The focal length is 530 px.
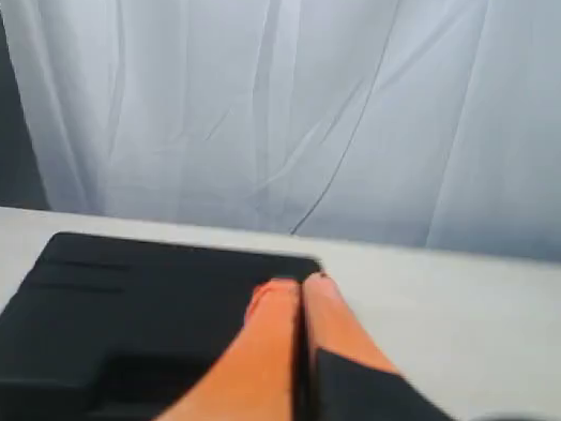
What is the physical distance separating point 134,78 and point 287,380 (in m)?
0.671

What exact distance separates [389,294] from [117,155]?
410mm

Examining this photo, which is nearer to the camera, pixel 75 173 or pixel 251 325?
pixel 251 325

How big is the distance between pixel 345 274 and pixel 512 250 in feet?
1.265

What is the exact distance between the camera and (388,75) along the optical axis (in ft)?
2.417

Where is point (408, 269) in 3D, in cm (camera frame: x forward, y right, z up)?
(70.4, 17.0, -7.8)

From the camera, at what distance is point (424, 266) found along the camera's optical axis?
724 millimetres

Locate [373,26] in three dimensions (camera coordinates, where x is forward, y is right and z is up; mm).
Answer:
(702, 126, 251)

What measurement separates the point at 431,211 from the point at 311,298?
0.774 metres

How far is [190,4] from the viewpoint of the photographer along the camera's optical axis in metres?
0.659

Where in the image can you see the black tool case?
(137, 318)

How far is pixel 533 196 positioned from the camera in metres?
0.848

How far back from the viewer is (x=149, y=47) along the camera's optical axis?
0.675m

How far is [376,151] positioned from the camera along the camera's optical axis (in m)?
0.786

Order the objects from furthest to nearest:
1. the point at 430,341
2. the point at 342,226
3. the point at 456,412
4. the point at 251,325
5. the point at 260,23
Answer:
the point at 342,226 → the point at 260,23 → the point at 430,341 → the point at 456,412 → the point at 251,325

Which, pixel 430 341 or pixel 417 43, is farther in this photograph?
pixel 417 43

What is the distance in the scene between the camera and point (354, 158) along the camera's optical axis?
785 millimetres

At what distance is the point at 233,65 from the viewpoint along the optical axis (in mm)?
700
